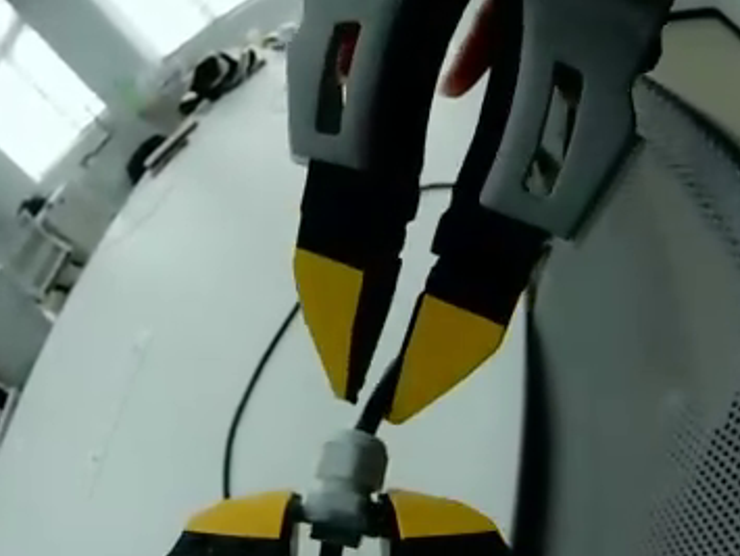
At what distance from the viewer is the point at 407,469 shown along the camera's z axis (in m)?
0.327

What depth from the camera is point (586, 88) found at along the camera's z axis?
0.069m

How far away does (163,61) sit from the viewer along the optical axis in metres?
2.238

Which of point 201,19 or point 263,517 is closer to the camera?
point 263,517

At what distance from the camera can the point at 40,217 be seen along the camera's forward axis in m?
2.483

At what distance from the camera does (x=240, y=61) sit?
131.3 cm

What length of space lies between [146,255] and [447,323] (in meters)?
0.915

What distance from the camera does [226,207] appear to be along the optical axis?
0.784m

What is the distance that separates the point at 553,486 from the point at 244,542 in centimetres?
26.0

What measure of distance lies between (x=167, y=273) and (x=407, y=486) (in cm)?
61.2

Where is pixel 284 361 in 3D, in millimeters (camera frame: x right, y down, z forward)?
(-92, 90, 466)

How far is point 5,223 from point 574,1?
206.52 inches

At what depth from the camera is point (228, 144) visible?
1.006 meters

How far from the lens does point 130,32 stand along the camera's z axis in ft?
6.797

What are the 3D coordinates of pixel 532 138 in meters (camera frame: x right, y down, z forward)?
(0.031, -0.027, 0.077)

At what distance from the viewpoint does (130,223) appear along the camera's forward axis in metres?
1.075

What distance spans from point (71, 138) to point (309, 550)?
359.1 cm

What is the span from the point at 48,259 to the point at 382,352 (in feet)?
10.196

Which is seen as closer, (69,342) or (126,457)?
(126,457)

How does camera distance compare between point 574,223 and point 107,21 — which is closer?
point 574,223

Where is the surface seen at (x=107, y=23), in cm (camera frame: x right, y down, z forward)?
(-156.1, -158.5, 200.8)

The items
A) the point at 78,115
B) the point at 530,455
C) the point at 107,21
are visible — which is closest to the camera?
the point at 530,455

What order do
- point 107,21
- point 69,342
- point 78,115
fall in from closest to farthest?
1. point 69,342
2. point 107,21
3. point 78,115
